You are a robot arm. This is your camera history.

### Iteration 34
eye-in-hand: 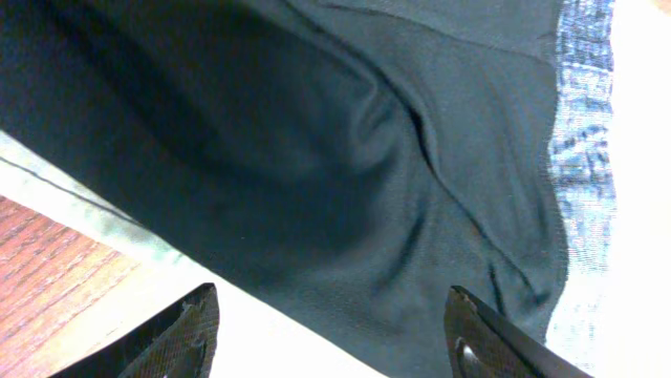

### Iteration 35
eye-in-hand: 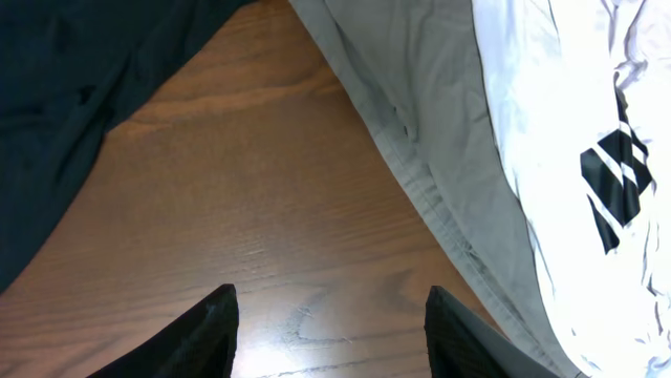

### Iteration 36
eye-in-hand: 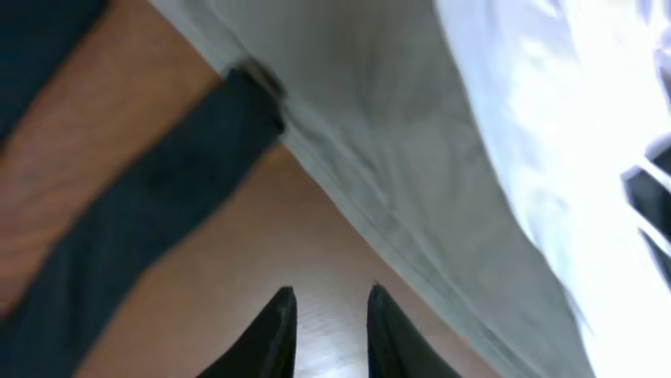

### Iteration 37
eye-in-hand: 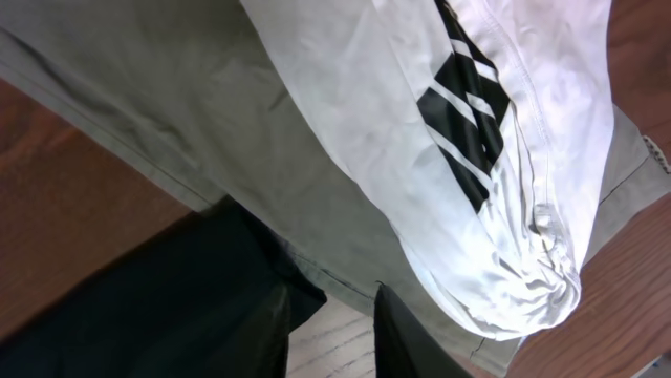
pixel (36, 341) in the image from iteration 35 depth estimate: 12.0in
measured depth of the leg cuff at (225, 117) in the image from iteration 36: 10.2in
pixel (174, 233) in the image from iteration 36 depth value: 10.5in
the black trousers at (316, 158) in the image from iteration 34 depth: 5.5in
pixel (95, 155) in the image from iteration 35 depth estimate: 12.4in
